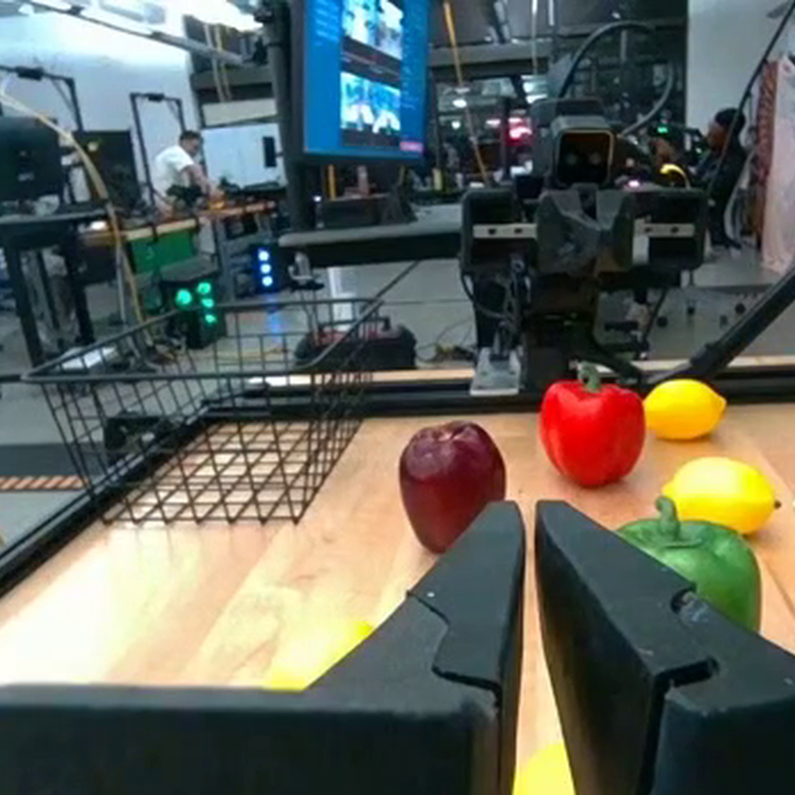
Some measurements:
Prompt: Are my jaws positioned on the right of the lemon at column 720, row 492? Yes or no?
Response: No.

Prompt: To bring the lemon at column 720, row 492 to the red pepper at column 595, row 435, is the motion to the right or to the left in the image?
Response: Left.

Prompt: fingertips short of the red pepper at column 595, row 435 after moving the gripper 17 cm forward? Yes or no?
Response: Yes.

